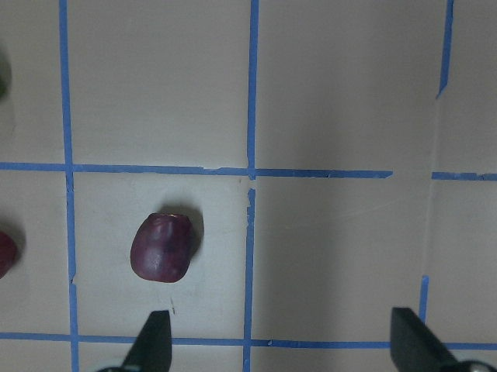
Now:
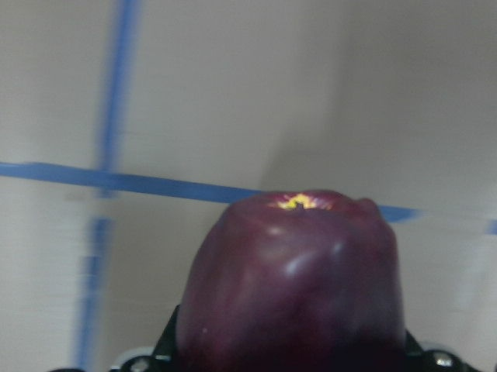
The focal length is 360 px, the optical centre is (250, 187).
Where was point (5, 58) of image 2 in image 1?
[268, 128]
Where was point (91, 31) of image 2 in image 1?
[300, 113]
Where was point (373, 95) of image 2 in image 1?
[420, 123]
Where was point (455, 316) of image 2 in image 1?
[479, 226]
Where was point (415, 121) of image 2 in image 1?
[442, 132]
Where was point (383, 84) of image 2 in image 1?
[424, 118]
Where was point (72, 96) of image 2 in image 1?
[293, 139]
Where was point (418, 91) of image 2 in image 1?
[441, 118]
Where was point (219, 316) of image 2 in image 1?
moved
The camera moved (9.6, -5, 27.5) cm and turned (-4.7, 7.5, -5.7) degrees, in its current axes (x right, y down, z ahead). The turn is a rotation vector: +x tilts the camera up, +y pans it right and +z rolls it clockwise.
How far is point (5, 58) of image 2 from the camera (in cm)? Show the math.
Same point in image 1: (268, 128)
Lens distortion: small
Corrected for the turn = (268, 128) rotated by (4.7, -7.5, 5.7) degrees = (228, 97)
Parallax in x = 228 - 5 = 223 px
Pixels from centre = 228 - 250 = -22 px
Depth = (focal length × move right - pixels from centre × move ahead) / parallax = (360 × 9.6 - (-22) × 27.5) / 223 = (3456 - (-605)) / 223 = 4061 / 223 = 18.2 cm
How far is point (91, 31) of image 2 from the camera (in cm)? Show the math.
Same point in image 1: (300, 113)
Lens distortion: small
Corrected for the turn = (300, 113) rotated by (4.7, -7.5, 5.7) degrees = (262, 86)
Parallax in x = 262 - 91 = 171 px
Pixels from centre = 262 - 250 = 12 px
Depth = (focal length × move right - pixels from centre × move ahead) / parallax = (360 × 9.6 - 12 × 27.5) / 171 = (3456 - 330) / 171 = 3126 / 171 = 18.3 cm
